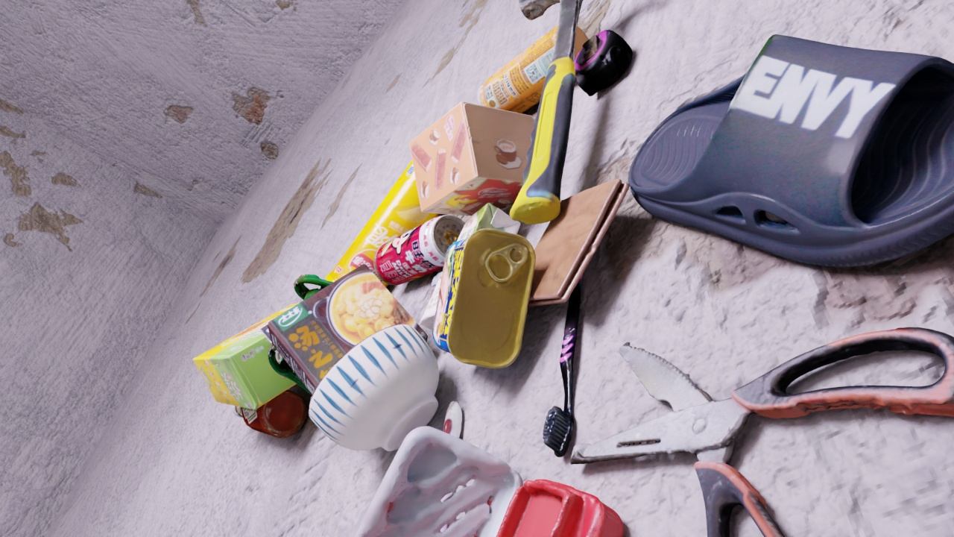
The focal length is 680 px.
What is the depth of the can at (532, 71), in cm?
78.9
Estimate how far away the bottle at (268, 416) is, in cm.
90.0
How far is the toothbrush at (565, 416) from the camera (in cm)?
48.8
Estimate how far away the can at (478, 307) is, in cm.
54.5
